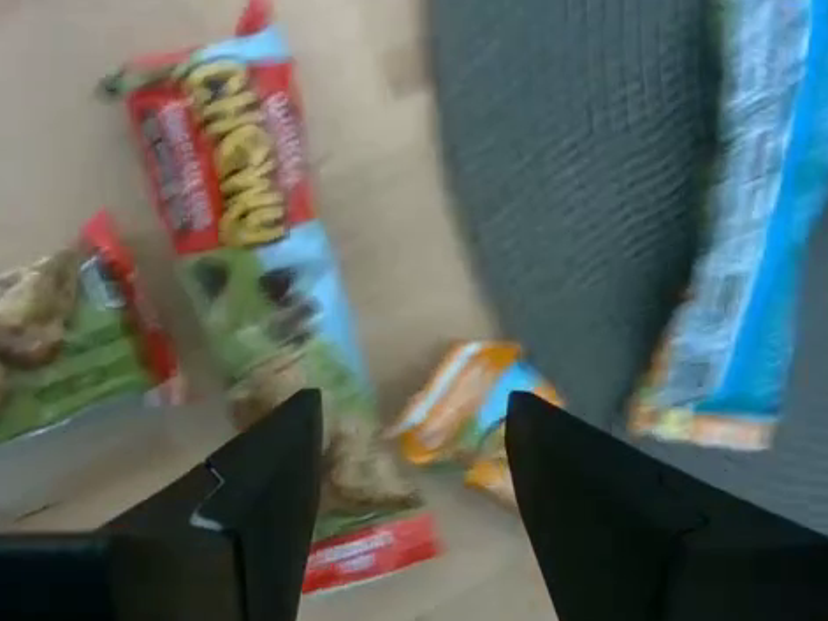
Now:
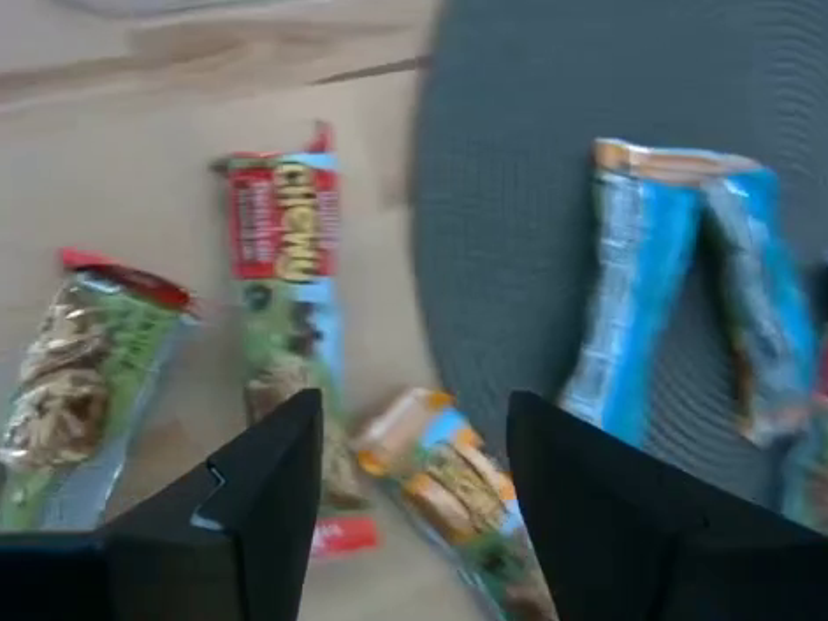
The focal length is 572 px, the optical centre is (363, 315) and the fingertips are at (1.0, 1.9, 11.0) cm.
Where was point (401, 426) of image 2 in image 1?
[454, 395]
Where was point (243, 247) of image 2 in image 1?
[168, 210]
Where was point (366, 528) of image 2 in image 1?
[425, 532]
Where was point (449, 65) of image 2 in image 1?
out of view
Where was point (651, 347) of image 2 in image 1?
[803, 238]
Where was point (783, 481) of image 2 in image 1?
out of view
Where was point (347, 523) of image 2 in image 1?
[399, 528]
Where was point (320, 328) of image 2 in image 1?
[312, 296]
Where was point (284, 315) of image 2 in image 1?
[254, 294]
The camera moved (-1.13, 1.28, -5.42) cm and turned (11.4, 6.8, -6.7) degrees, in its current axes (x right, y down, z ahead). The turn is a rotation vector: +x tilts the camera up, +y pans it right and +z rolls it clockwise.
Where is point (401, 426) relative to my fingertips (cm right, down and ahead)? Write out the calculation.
Match in image 1: (454, 395)
Lens distortion: small
Corrected for the turn = (454, 395) rotated by (-11.4, -6.8, 6.7) degrees = (371, 521)
Parallax in y = 521 - 426 = 95 px
Pixels from centre = 521 - 315 = 206 px
Depth = (focal length · move down - pixels from centre · move ahead) / parallax = (572 · 1.28 - 206 · (-5.42)) / 95 = (732.16 - (-1116.52)) / 95 = 1848.68 / 95 = 19.5 cm
Right of the camera = (x - centre x) · depth / focal length = (401 - 363) · 19.5 / 572 = 1.3 cm
Down from the camera = (y - centre y) · depth / focal length = (426 - 315) · 19.5 / 572 = 3.8 cm
Offset = (right, down, depth) - fingertips = (1.3, 3.8, 19.5) - (1.0, 1.9, 11.0) = (0.3, 1.9, 8.5) cm
Between the fingers? no
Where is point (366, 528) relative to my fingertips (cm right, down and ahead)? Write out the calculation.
Match in image 1: (425, 532)
Lens distortion: small
Corrected for the turn = (425, 532) rotated by (-11.4, -6.8, 6.7) degrees = (324, 676)
Parallax in y = 676 - 528 = 148 px
Pixels from centre = 676 - 315 = 361 px
Depth = (focal length · move down - pixels from centre · move ahead) / parallax = (572 · 1.28 - 361 · (-5.42)) / 148 = (732.16 - (-1956.62)) / 148 = 2688.78 / 148 = 18.2 cm
Right of the camera = (x - centre x) · depth / focal length = (366 - 363) · 18.2 / 572 = 0.1 cm
Down from the camera = (y - centre y) · depth / focal length = (528 - 315) · 18.2 / 572 = 6.8 cm
Offset = (right, down, depth) - fingertips = (0.1, 6.8, 18.2) - (1.0, 1.9, 11.0) = (-0.9, 4.9, 7.2) cm
Between the fingers? no
